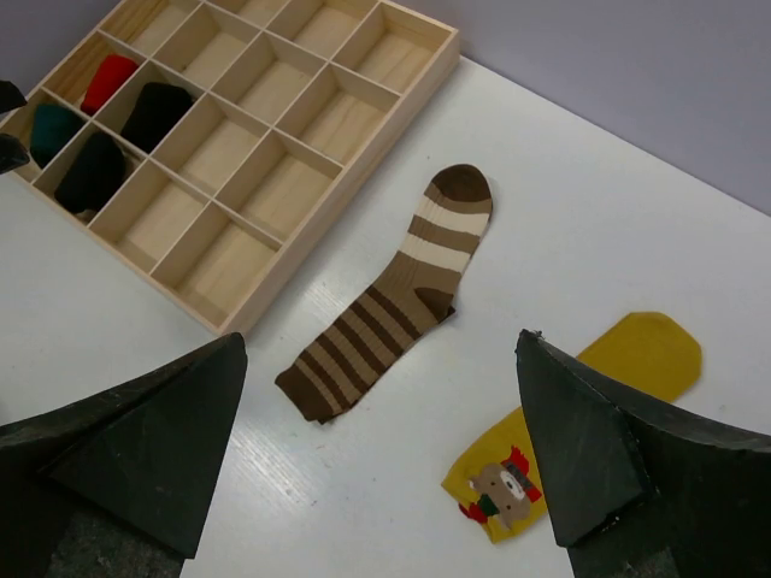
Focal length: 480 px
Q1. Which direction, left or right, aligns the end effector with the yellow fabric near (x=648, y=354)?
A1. Right.

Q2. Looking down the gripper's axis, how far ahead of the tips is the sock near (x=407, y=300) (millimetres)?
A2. 229 mm.

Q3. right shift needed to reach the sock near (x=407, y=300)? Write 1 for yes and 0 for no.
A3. 1

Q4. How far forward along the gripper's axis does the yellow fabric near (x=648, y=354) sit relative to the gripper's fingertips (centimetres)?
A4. 16.1 cm.

